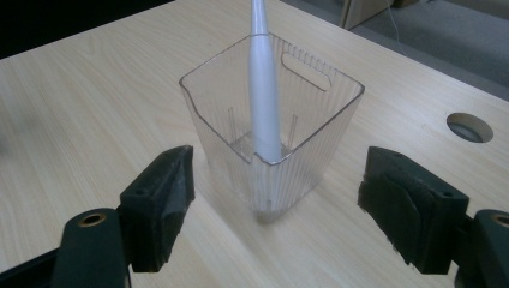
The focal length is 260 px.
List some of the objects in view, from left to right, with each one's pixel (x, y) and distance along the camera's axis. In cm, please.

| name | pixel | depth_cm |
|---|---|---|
| white electric toothbrush | [263, 79] | 20.8 |
| clear plastic bin | [318, 102] | 22.0 |

